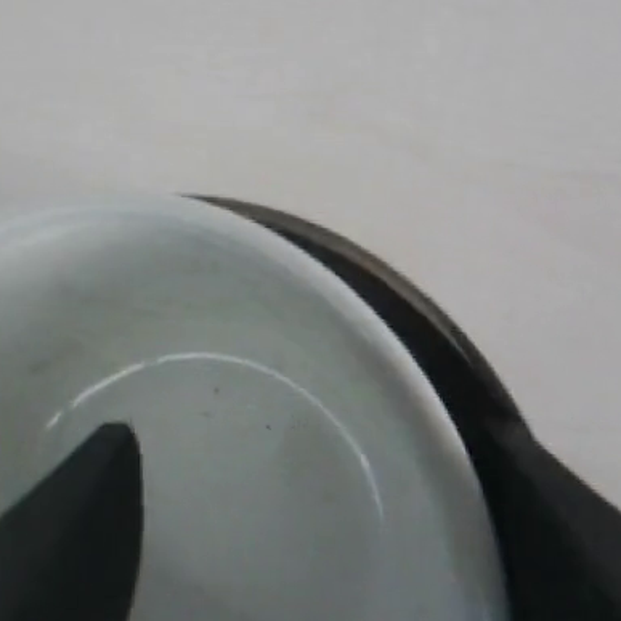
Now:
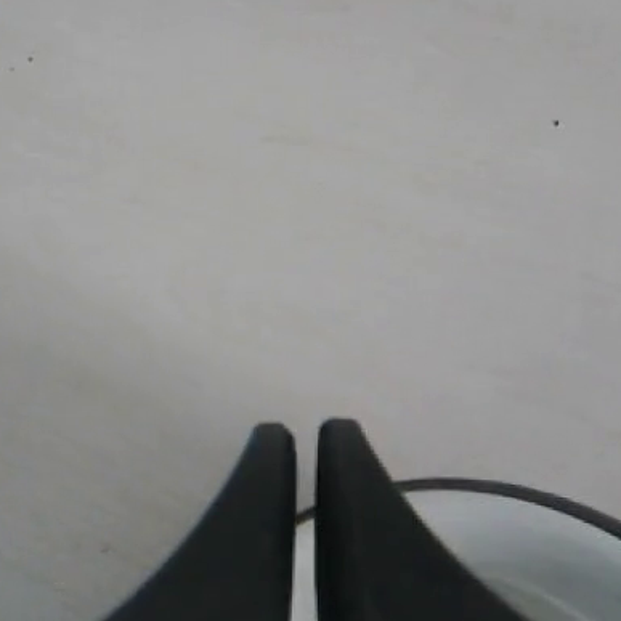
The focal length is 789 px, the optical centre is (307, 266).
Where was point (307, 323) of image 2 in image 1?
[79, 87]
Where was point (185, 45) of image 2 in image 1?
out of view
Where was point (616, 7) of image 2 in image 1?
out of view
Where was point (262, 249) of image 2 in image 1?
[22, 14]
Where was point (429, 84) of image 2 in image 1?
out of view
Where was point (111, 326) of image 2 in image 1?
out of view
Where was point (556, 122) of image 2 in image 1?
out of view
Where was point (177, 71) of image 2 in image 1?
out of view
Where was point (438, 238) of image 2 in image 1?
out of view
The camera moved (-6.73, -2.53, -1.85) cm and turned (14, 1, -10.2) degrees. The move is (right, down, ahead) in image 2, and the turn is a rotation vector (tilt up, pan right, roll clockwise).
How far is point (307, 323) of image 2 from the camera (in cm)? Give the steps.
Same point in image 1: (79, 87)
Lens distortion: small
Corrected for the turn = (79, 87) rotated by (-14, -1, 10.2) degrees = (89, 244)
Parallax in x = 89 - 307 = -218 px
Pixels from centre = 89 - 307 = -218 px
Depth = (focal length * move right - pixels from centre * move ahead) / parallax = (789 * (-6.73) - (-218) * (-1.85)) / (-218) = (-5309.97 - 403.3) / (-218) = -5713.27 / (-218) = 26.2 cm
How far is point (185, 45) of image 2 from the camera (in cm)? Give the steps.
Same point in image 1: out of view, so can't triangulate
Depth: about 32.5 cm
